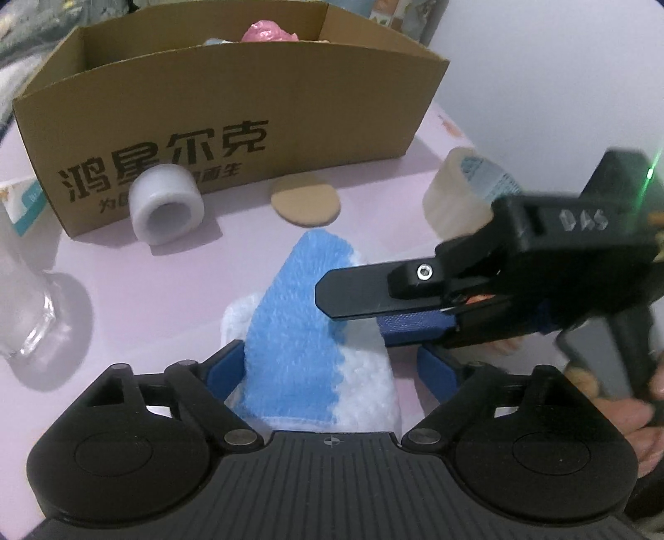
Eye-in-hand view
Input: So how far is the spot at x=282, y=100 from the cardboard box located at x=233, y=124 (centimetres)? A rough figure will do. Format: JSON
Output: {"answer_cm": 3}
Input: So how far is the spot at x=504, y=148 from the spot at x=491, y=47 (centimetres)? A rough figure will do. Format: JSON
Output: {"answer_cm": 32}
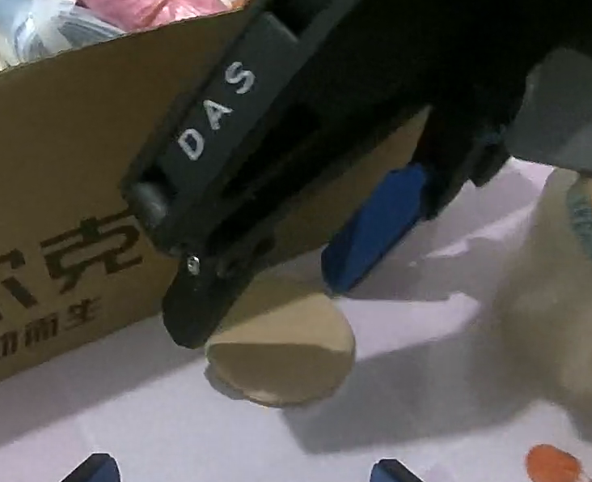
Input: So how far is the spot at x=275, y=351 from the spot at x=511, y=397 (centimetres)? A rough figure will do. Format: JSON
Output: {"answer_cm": 9}
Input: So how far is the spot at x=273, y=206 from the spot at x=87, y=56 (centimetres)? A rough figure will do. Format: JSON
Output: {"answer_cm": 6}
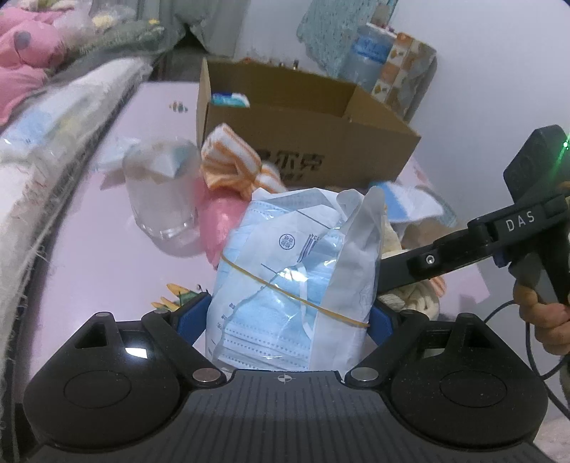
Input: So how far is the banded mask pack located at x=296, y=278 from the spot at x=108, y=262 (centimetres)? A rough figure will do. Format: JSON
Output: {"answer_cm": 20}
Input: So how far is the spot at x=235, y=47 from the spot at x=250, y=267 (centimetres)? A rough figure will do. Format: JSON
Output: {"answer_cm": 298}
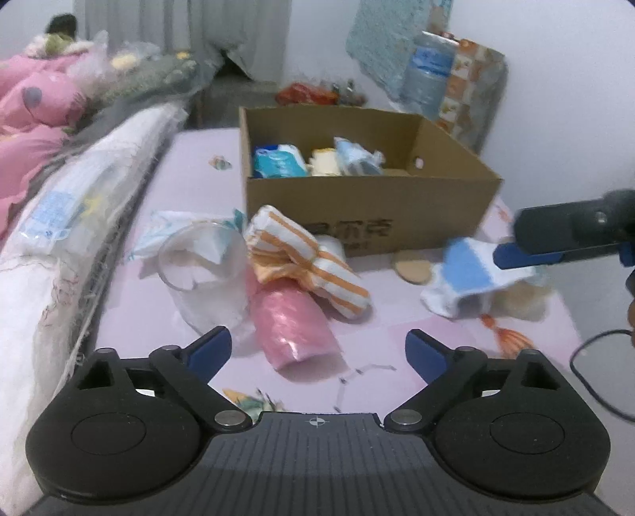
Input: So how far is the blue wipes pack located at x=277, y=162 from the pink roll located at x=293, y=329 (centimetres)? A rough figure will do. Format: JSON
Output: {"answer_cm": 22}
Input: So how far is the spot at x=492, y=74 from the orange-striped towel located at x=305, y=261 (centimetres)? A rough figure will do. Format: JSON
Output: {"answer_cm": 109}
